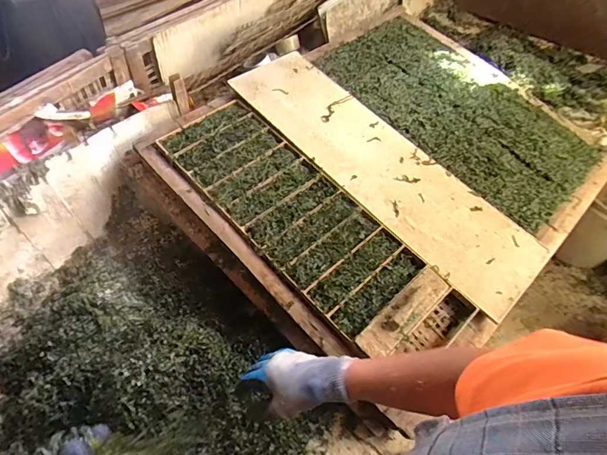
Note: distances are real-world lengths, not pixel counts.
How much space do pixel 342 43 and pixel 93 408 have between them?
1.064 metres

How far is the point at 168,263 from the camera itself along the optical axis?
34.25 inches

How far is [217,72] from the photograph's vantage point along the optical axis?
3.539 feet

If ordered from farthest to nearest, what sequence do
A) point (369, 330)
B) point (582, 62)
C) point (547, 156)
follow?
point (582, 62), point (547, 156), point (369, 330)

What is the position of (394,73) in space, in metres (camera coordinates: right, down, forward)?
(0.254, -0.430, 1.103)

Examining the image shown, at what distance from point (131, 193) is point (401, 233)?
0.638 meters

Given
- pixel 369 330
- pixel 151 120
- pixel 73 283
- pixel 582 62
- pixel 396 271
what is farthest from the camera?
pixel 582 62

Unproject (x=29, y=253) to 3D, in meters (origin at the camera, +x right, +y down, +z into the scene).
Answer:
(-0.604, 0.056, 0.872)

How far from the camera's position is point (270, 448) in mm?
644

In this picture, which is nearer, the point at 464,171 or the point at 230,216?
the point at 230,216

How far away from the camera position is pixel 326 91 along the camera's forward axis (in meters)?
1.024

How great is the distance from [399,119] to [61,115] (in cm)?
77.7

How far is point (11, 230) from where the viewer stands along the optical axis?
2.721ft

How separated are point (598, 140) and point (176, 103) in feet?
4.258

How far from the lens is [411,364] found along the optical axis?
460 millimetres

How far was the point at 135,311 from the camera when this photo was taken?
2.594ft

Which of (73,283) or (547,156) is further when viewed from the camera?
(547,156)

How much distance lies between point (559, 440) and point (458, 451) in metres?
0.068

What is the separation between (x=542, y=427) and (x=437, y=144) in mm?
874

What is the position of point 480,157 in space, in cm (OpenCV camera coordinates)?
(44.7, -17.6, 100.2)

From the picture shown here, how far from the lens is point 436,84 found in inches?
42.90

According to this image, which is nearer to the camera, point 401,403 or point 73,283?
point 401,403

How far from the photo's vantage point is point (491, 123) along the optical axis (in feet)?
3.499
